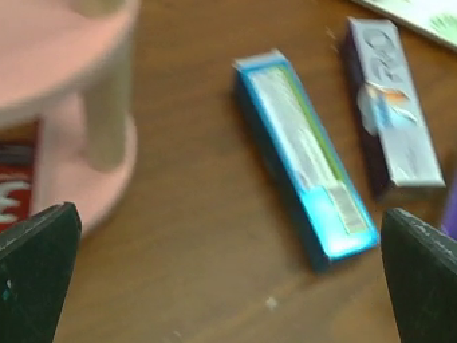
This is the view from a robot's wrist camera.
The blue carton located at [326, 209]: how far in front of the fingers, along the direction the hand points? ~5.6 in
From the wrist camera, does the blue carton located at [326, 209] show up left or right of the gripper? right
